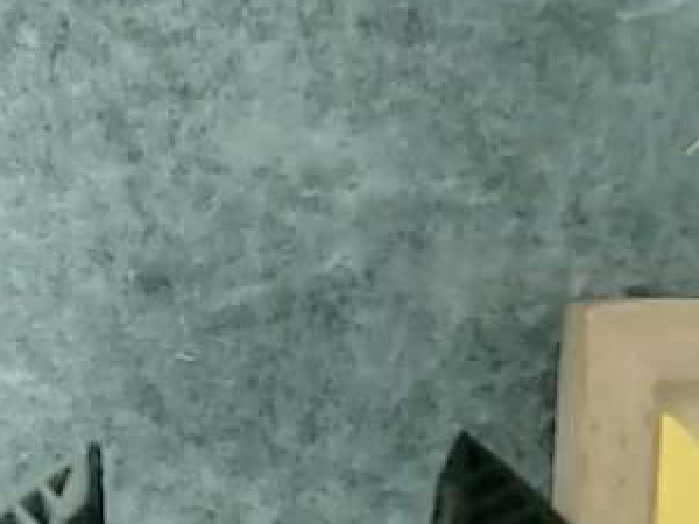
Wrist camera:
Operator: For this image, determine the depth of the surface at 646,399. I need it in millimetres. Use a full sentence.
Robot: The surface at 646,399 sits 135 mm from the camera.
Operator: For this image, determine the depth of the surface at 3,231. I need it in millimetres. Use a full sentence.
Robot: The surface at 3,231 sits 130 mm from the camera.
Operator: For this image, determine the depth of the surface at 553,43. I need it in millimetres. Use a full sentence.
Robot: The surface at 553,43 sits 141 mm from the camera.
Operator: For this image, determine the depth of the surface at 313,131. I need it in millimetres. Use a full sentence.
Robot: The surface at 313,131 sits 136 mm from the camera.
